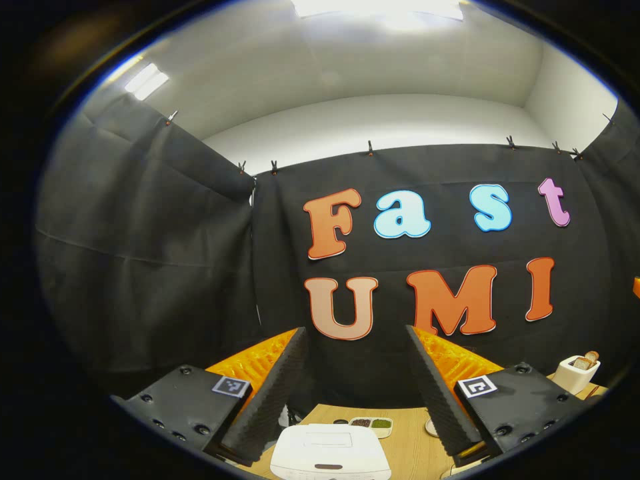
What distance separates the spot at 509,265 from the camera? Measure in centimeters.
56.7
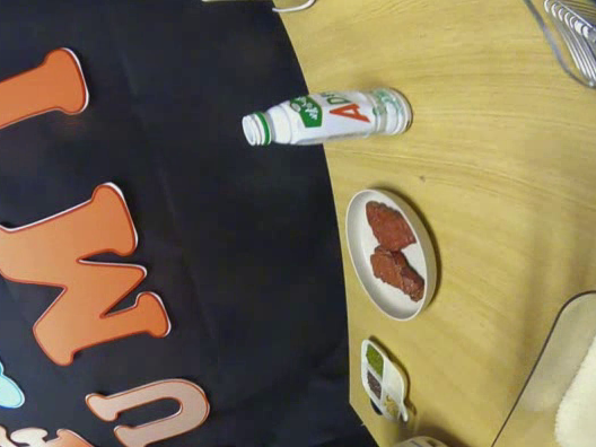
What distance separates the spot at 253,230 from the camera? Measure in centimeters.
74.0
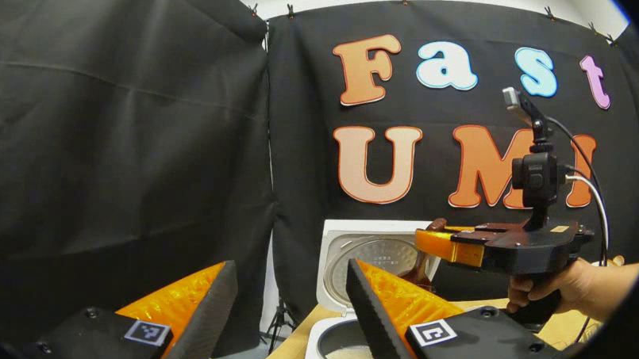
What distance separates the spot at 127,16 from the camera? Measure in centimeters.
31.9
